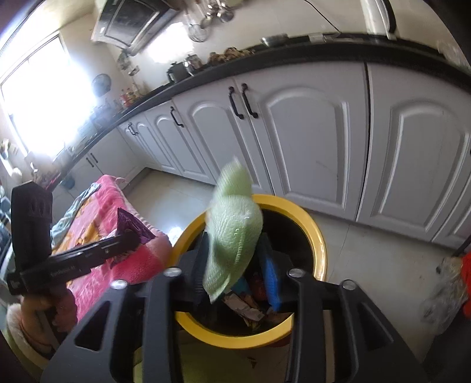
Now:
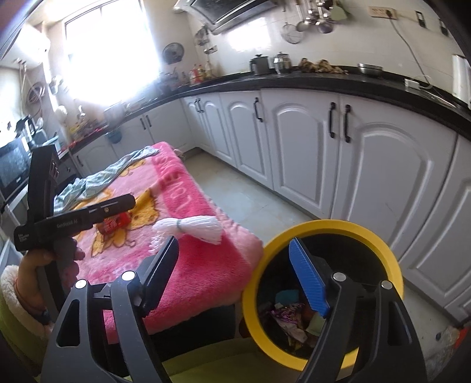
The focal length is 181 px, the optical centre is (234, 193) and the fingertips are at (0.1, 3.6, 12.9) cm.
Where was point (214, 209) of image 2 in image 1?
[136, 221]
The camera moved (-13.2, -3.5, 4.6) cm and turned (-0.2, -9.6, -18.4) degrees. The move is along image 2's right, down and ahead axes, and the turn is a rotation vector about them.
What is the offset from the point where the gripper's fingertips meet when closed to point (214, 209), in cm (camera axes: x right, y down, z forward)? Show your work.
Same point in image 1: (136, 221)
Lens distortion: too large to triangulate
Depth by eye ≈ 36.4 cm
Right of the camera = (x - centre x) × depth / focal length = (214 - 234) × 36.4 / 181 = -4.0 cm
Down from the camera = (y - centre y) × depth / focal length = (209 - 193) × 36.4 / 181 = 3.2 cm
From the fingertips = (right, down, depth) - fingertips = (-4.0, 3.2, 36.4) - (0.1, 3.6, 12.9) = (-4.1, -0.4, 23.5) cm
Between the fingers? no
